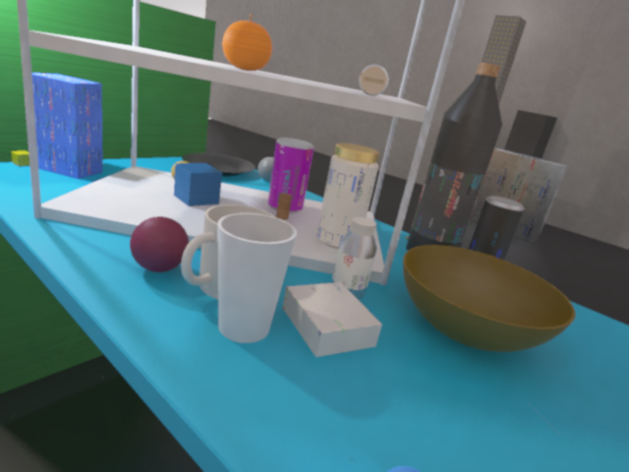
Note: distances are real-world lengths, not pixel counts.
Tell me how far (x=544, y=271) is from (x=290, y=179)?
232.9cm

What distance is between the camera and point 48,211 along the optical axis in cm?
56.8

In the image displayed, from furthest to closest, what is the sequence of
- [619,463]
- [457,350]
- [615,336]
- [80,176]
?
[80,176] > [615,336] > [457,350] > [619,463]

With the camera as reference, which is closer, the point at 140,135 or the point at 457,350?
the point at 457,350

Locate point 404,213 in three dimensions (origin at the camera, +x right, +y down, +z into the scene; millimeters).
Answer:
(117, -29, 530)

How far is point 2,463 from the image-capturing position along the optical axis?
33.49 inches

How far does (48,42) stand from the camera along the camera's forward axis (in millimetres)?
488

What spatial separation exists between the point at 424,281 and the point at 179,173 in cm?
42.7

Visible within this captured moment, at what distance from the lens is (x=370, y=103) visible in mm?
488

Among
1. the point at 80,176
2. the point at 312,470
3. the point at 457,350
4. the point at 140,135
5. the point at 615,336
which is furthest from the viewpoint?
the point at 140,135

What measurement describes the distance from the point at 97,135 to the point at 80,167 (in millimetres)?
71

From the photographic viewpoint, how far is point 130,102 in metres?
0.981

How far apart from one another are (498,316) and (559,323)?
8.1cm

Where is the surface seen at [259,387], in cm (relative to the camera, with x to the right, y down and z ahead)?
(-4.6, 12.9, 34.7)

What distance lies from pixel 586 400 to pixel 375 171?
0.362 metres

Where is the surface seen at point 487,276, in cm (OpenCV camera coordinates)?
(23.8, 5.6, 55.9)

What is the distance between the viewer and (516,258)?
8.643 ft

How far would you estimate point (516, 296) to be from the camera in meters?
0.532

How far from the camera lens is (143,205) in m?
0.640

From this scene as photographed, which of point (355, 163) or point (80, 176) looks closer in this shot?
point (355, 163)

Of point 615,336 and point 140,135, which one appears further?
point 140,135

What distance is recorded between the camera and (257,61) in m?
0.554

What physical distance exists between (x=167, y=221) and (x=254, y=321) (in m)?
0.171
